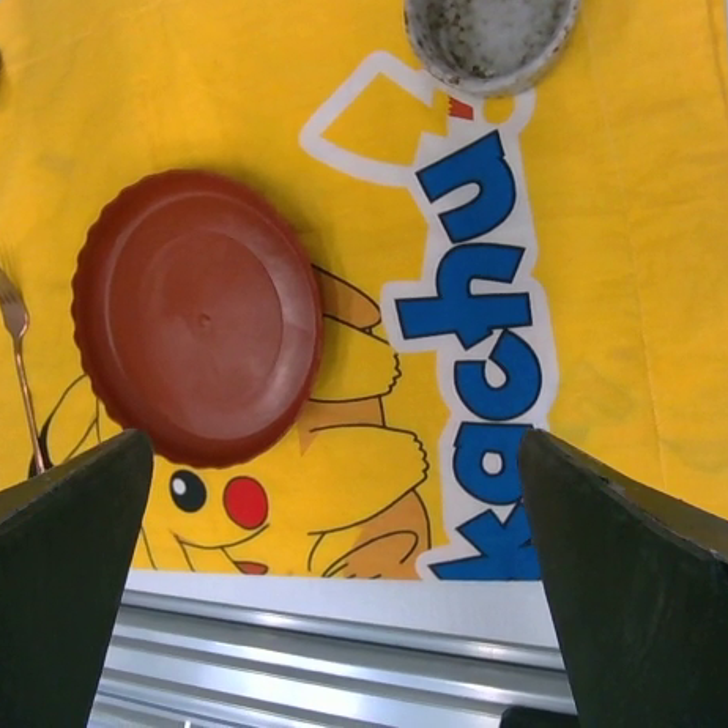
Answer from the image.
Q1. If the two objects were actually the same size, which would look smaller in the image, the speckled cup or the thin handle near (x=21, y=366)?
A. the thin handle
B. the speckled cup
A1. A

Q2. In a mirrored copy of this image, which would be further right, the speckled cup or the thin handle?
A. the thin handle
B. the speckled cup
A2. A

Q3. If someone pokes the right side of the speckled cup from the camera's perspective, does it slide farther or closer with respect to the thin handle?
A. closer
B. farther
A3. A

